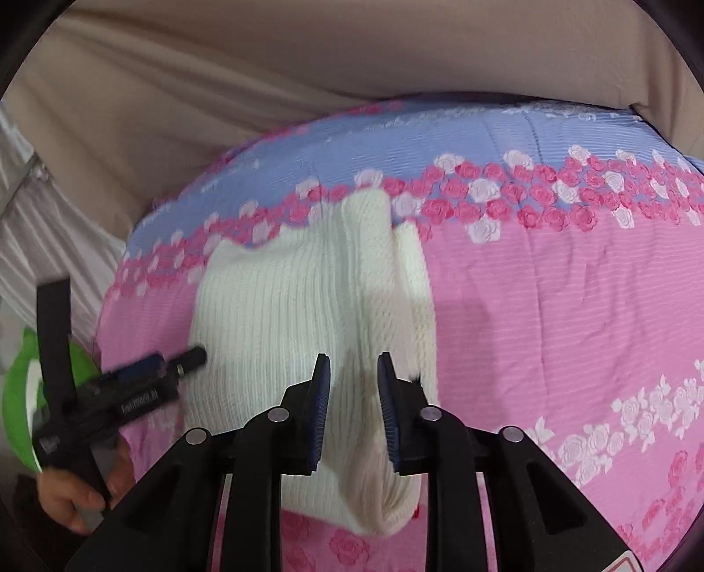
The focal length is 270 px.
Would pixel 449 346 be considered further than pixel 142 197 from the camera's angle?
No

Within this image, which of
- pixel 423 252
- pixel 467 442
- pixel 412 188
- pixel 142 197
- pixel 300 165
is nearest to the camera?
pixel 467 442

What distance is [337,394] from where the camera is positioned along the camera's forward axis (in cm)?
15.7

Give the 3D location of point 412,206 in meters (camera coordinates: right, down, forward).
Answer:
(0.064, -0.098, 0.282)

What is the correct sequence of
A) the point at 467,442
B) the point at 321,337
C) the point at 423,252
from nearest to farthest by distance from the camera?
the point at 467,442 < the point at 321,337 < the point at 423,252

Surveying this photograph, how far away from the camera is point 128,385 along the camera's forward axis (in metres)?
0.117

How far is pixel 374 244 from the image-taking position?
182 millimetres

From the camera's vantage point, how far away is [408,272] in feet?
0.668

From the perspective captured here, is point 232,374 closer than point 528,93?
Yes

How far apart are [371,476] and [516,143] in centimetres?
38.4

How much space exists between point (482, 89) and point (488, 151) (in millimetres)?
155

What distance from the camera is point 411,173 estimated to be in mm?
305

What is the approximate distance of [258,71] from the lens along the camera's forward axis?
0.339m

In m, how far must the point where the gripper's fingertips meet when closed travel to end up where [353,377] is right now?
0.027

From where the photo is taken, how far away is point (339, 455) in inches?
5.54

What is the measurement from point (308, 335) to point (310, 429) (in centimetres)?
11.0

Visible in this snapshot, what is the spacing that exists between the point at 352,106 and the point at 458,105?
205 millimetres

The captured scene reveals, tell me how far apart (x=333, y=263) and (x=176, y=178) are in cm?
67.0

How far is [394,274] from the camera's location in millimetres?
178

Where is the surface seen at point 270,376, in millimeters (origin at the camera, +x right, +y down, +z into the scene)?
(-59, 57, 182)

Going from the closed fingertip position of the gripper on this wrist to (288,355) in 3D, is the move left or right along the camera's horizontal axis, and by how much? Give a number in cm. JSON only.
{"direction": "left", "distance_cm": 4.6}

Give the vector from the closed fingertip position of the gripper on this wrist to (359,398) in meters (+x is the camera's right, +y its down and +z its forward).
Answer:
(0.002, 0.021, 0.016)

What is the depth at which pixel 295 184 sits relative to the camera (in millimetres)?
373

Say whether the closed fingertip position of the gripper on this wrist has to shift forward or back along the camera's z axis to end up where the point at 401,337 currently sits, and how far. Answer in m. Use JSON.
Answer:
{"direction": "forward", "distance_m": 0.029}

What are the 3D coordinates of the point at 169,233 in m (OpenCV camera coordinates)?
(-0.392, -0.134, 0.474)

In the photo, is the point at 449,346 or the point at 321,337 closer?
the point at 321,337

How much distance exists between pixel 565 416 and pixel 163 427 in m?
0.443
